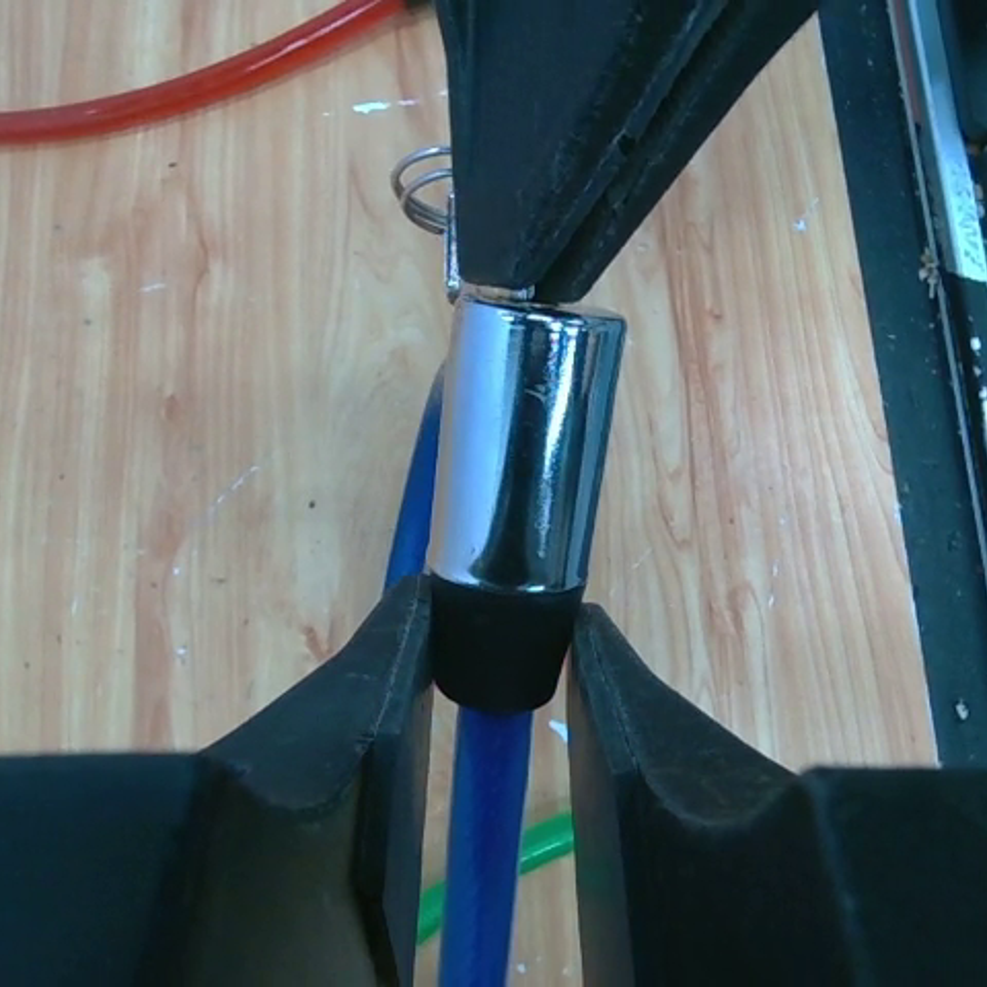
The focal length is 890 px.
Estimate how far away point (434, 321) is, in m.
0.33
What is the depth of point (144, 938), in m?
0.04
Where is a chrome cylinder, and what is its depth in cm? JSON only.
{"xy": [535, 354], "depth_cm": 11.4}
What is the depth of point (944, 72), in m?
0.34
